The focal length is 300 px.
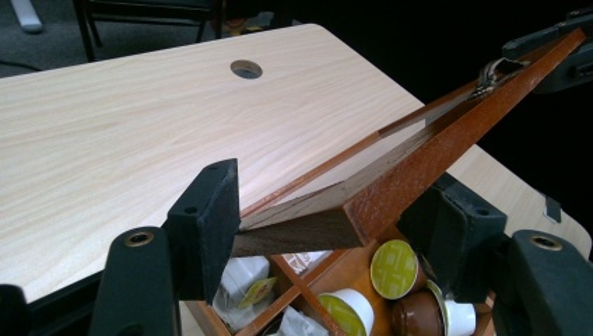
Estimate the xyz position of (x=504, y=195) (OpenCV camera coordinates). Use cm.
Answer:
(30.5, 4.0, 44.3)

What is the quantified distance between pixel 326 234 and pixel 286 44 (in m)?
0.541

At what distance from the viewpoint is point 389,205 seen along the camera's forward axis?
0.063 metres

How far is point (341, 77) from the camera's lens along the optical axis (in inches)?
20.78

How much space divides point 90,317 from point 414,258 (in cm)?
25.8

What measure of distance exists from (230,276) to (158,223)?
0.337 ft

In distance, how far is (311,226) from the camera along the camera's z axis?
0.066 meters

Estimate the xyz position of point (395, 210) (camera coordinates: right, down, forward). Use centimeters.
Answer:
(2.1, 0.9, 6.3)

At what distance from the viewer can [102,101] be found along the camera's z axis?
13.91 inches

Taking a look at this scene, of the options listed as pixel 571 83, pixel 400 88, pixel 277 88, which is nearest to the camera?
pixel 571 83

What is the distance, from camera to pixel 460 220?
0.071 m

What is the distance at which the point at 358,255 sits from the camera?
312 mm

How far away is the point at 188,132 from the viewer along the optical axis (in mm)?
358

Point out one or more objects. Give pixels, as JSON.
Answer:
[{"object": "metal clasp", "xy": [490, 74]}]

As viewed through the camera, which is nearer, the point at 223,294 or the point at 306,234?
the point at 306,234

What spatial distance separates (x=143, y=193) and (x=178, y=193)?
0.032 metres

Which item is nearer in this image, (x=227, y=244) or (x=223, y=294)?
(x=227, y=244)

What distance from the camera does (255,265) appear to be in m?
0.233
